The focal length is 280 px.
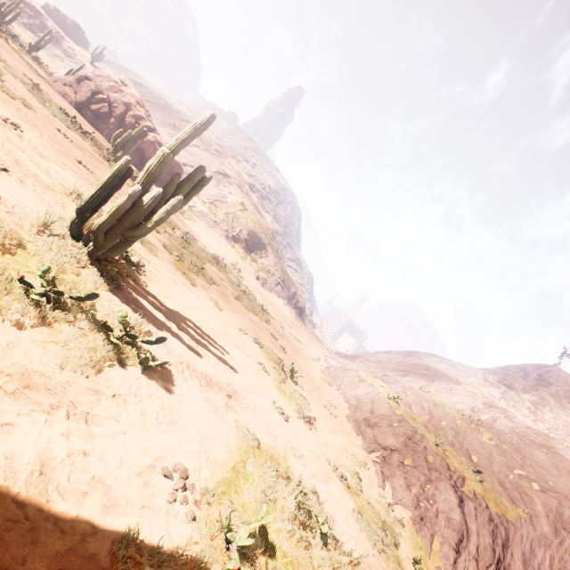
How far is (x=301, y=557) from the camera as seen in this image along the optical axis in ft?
13.6

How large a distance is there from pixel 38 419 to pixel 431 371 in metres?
34.4

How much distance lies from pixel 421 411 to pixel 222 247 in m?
22.5

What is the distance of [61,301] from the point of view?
411 cm

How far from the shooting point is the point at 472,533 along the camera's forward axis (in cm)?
915

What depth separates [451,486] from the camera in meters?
10.4

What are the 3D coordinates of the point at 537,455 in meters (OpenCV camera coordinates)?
(13.73, 9.28, 15.50)

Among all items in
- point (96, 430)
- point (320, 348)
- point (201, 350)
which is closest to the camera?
point (96, 430)

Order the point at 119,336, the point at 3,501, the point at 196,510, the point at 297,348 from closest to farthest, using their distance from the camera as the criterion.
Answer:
the point at 3,501
the point at 196,510
the point at 119,336
the point at 297,348

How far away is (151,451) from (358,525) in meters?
5.57

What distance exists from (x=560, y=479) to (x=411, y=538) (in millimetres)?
11528

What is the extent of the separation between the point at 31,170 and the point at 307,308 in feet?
200

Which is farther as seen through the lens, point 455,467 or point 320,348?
point 320,348

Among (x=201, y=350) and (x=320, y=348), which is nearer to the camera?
(x=201, y=350)

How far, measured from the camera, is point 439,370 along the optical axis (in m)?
32.3

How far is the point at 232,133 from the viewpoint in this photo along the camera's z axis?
76.3m

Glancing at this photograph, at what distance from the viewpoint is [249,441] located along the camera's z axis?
5.35 meters

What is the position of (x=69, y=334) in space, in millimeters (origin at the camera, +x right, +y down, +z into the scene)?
(-2738, 627, 3613)

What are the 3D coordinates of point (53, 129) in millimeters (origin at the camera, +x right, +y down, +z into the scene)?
(-9389, -6314, 11578)

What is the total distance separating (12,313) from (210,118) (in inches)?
190

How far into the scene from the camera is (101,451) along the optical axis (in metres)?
2.93

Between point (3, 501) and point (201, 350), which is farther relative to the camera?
point (201, 350)

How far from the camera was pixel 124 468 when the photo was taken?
2.99 m
